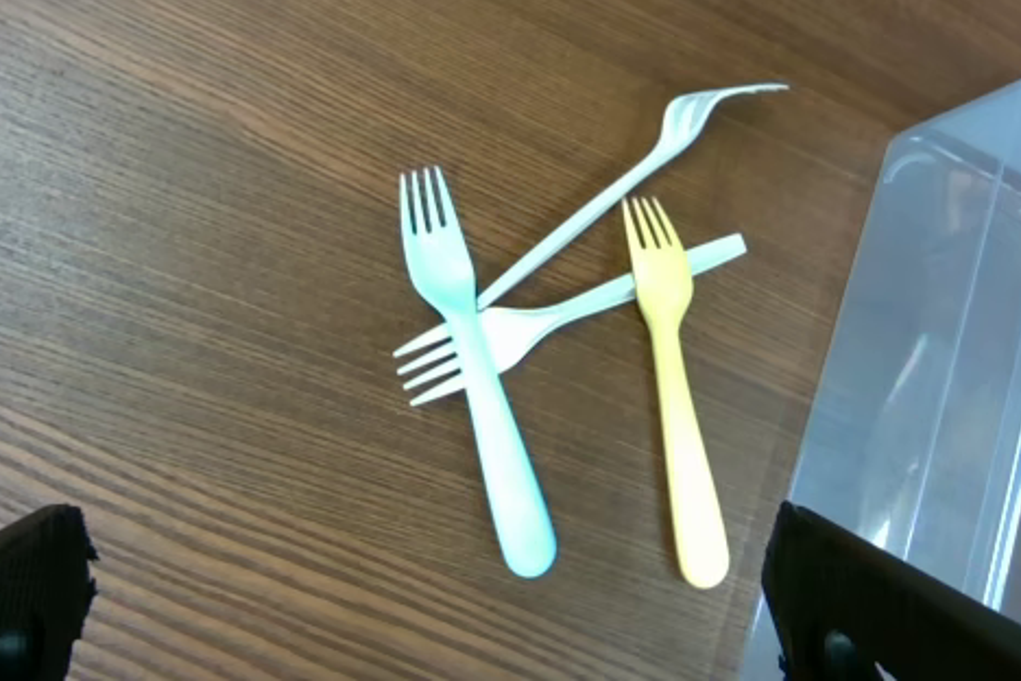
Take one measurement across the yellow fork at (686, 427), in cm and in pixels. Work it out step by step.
Actual size ≈ 15.7 cm
Edge pixels: (650, 200), (711, 586)
Size in pixels = √((711 - 650)² + (586 - 200)²) = 391 px
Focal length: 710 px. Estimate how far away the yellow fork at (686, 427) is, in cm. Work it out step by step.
Distance = focal length · actual size / size in pixels = 710 · 15.7 / 391 = 28.5 cm
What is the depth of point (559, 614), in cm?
27.0
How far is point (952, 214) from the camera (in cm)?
33.4
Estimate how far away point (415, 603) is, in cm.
25.9
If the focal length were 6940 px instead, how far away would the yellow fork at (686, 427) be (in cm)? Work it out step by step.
Distance = focal length · actual size / size in pixels = 6940 · 15.7 / 391 = 278.7 cm
